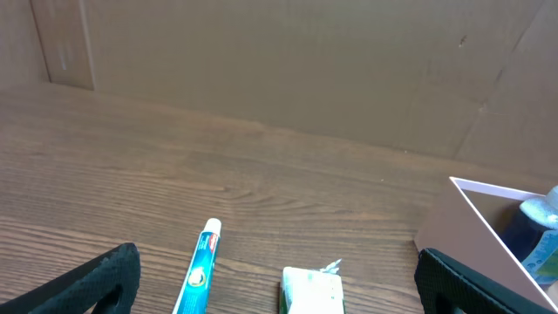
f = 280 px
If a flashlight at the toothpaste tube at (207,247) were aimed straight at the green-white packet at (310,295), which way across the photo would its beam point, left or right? right
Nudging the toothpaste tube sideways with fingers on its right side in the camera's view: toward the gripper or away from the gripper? away from the gripper
